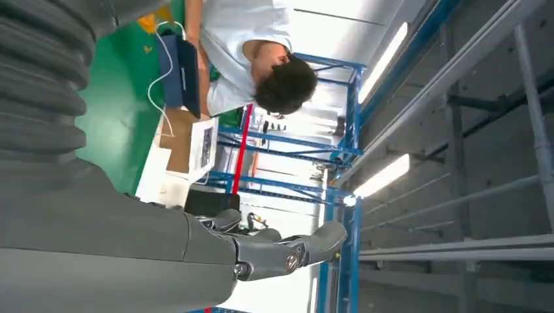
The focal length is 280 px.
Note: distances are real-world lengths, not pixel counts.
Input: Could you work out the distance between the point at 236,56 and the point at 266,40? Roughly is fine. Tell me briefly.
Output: I'd say 130 millimetres.
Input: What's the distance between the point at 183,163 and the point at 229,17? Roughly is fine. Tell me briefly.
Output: Best guess: 561 millimetres.
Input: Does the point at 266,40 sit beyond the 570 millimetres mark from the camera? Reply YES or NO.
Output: YES.
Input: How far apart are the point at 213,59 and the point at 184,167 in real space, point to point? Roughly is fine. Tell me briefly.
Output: That's roughly 484 millimetres.
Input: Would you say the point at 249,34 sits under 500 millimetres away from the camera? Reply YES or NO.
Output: NO.
